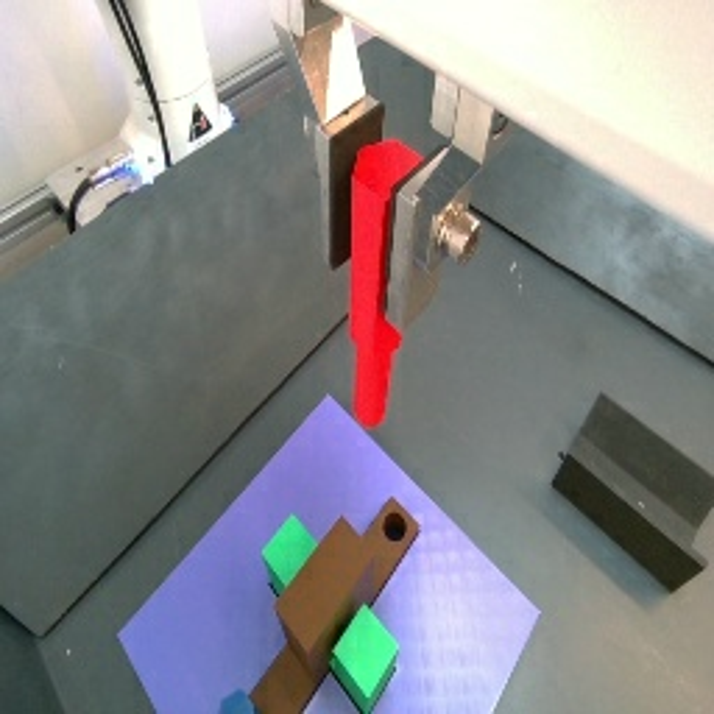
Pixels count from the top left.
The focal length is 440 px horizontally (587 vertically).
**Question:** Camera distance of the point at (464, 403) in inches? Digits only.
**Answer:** 19.4

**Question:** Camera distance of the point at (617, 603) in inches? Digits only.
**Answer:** 15.3

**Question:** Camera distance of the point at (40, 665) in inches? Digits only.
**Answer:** 14.5

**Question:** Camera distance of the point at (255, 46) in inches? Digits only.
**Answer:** 39.1

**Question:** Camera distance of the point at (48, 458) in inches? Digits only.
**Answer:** 14.9

